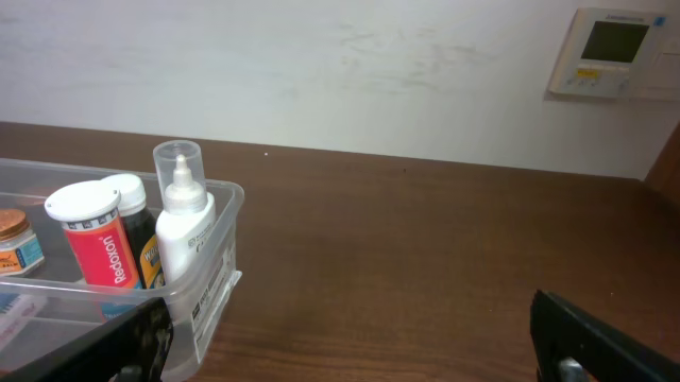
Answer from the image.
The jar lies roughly 36.2 centimeters from the fingertips.
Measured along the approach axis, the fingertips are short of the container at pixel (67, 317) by 9.1 centimeters.
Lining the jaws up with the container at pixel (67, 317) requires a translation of 17.3 centimeters to the left and 9.4 centimeters down.
